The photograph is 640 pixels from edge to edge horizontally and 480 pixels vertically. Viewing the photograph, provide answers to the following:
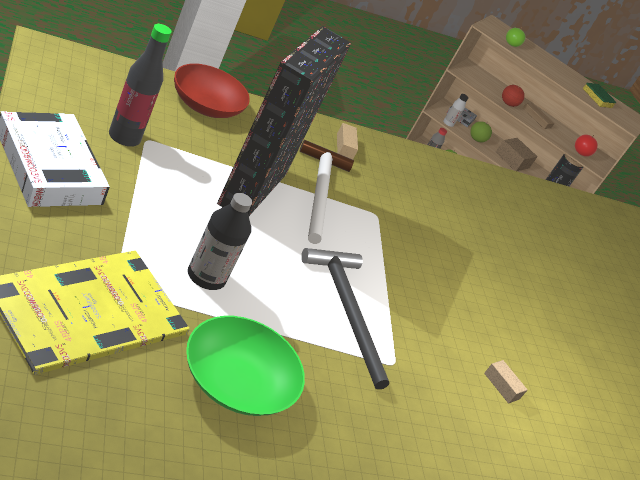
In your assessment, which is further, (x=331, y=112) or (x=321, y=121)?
(x=331, y=112)

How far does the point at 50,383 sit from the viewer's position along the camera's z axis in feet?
4.048

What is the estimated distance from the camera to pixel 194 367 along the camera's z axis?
4.371 ft

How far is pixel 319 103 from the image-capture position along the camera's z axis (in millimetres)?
1689

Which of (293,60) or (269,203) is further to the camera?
(269,203)

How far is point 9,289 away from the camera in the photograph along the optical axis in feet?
4.282

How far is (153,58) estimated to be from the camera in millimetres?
1581

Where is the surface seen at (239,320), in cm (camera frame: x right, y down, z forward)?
(-12.2, 12.2, 141.3)

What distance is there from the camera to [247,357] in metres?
1.409

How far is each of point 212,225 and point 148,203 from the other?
0.677 ft

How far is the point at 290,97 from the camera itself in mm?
1505

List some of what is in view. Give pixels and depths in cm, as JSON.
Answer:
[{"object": "bottle", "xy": [221, 244], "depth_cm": 142.9}, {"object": "bowl", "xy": [245, 365], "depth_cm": 139.6}]

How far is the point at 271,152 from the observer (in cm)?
156.7

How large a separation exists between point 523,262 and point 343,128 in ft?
1.539

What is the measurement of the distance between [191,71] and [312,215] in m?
0.426

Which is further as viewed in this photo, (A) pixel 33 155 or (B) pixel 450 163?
(B) pixel 450 163

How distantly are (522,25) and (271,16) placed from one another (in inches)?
65.33

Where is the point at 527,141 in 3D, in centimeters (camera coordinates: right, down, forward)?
(75.9, -36.0, 341.4)
